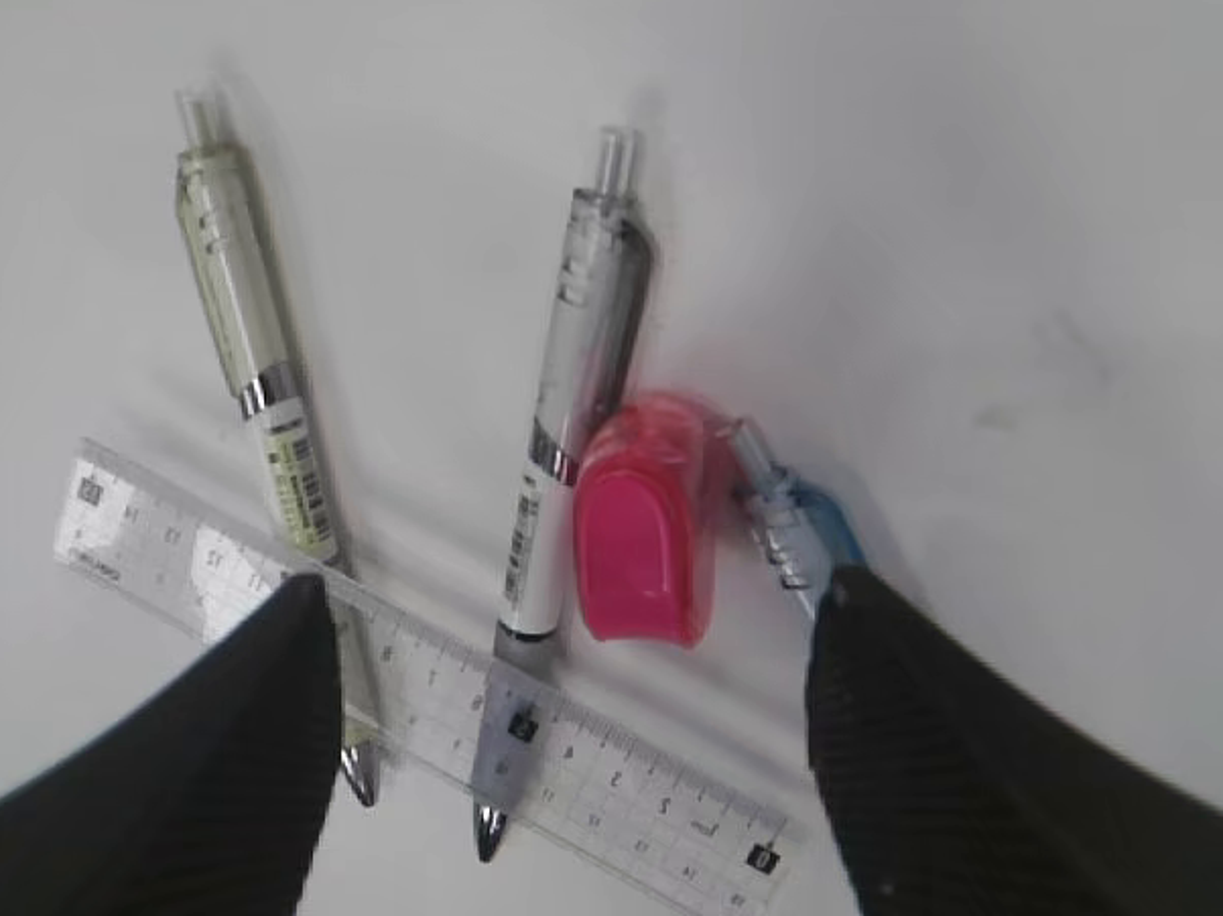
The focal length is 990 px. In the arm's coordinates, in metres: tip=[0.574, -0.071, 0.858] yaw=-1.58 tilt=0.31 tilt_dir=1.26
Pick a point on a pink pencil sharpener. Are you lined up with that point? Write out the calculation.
Pink pencil sharpener: at (647, 522)
Where the gripper would land: (626, 490)
Offset right in the picture ≈ 0.003 m
Offset up in the picture ≈ -0.005 m
Picture right, in the arm's axes = (cos(yaw), sin(yaw)) = (cos(-1.58), sin(-1.58)) = (-0.009, -1.000)
Picture up, in the arm's axes = (-sin(yaw), cos(yaw)) = (1.000, -0.009)
Move = offset right × picture right + offset up × picture up = 0.003 × (-0.009, -1.000) + (-0.005) × (1.000, -0.009) = (-0.005, -0.003) m
Target = tip + move = (0.574, -0.071) + (-0.005, -0.003) = (0.569, -0.074) m
Length of the move = √((-0.005)² + (-0.003)²) = 0.006 m
Lined up (within 0.02 m)? 0.006 < 0.02, so yes
